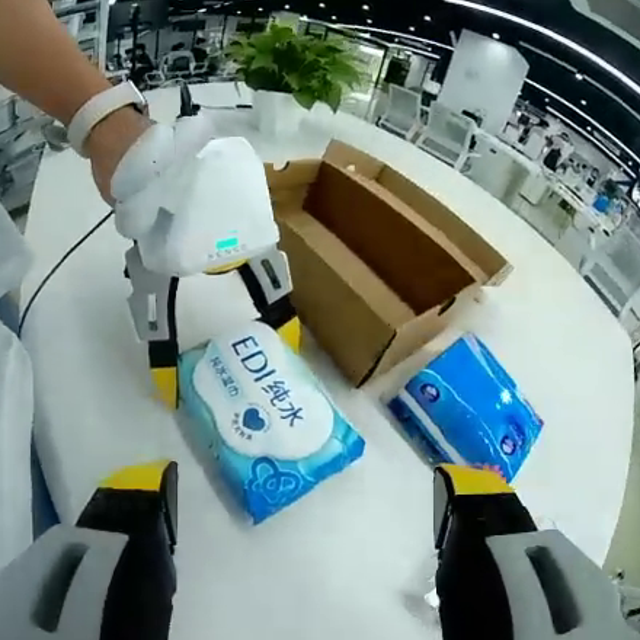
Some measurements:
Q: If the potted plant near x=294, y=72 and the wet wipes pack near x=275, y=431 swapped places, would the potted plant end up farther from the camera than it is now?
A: No.
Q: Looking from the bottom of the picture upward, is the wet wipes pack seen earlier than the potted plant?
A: Yes.
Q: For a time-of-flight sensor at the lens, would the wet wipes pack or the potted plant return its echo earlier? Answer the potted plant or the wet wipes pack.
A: The wet wipes pack.
